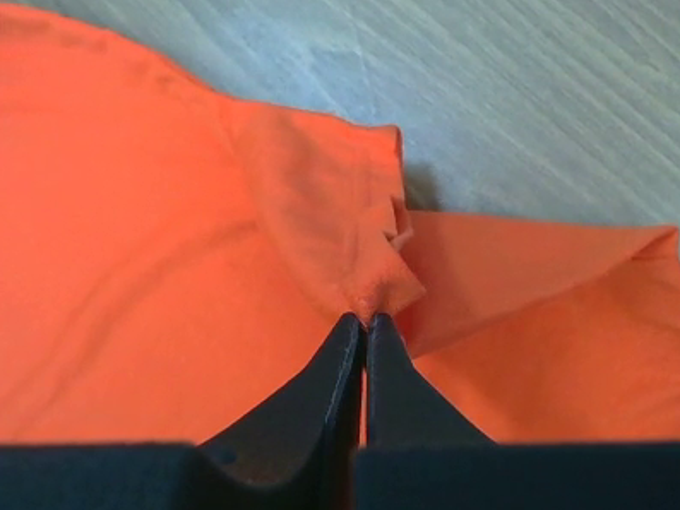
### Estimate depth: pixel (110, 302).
0.343 m

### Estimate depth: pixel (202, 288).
0.331 m

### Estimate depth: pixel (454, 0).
0.310 m

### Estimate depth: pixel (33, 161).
0.362 m

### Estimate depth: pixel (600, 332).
0.286 m

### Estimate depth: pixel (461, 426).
0.085 m

